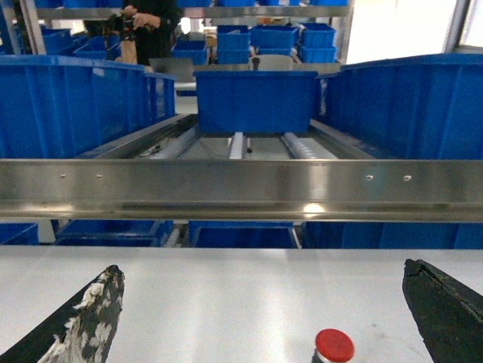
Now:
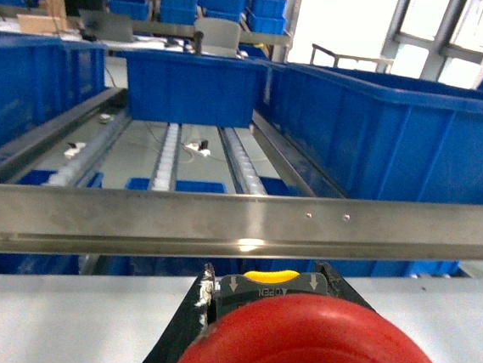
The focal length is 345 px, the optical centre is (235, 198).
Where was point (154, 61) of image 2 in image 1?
[220, 78]
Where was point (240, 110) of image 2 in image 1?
[298, 115]
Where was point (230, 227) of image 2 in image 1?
[298, 191]
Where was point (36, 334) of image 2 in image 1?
[137, 287]
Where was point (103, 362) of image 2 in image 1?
[193, 307]
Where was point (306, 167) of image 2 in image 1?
[366, 145]
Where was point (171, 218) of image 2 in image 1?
[245, 183]
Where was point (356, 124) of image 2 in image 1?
[410, 96]
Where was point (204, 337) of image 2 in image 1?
on the gripper
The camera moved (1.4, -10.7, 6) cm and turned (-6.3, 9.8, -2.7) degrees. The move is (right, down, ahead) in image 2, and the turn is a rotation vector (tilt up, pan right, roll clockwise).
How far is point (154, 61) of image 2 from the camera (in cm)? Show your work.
Match in image 1: (220, 78)
Lens distortion: small
Corrected for the turn = (220, 78) rotated by (6.3, -9.8, 2.7) degrees = (165, 28)
Disparity in y = 28 - 61 = -33 px
Pixels from centre = 28 - 198 = -170 px
Depth = (focal length * move down - pixels from centre * move ahead) / disparity = (345 * (-10.7) - (-170) * 6) / (-33) = (-3691.5 - (-1020)) / (-33) = -2671.5 / (-33) = 81.0 cm
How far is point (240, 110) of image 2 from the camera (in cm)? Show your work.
Match in image 1: (298, 115)
Lens distortion: small
Corrected for the turn = (298, 115) rotated by (6.3, -9.8, 2.7) degrees = (244, 77)
Disparity in y = 77 - 110 = -33 px
Pixels from centre = 77 - 198 = -121 px
Depth = (focal length * move down - pixels from centre * move ahead) / disparity = (345 * (-10.7) - (-121) * 6) / (-33) = (-3691.5 - (-726)) / (-33) = -2965.5 / (-33) = 89.9 cm
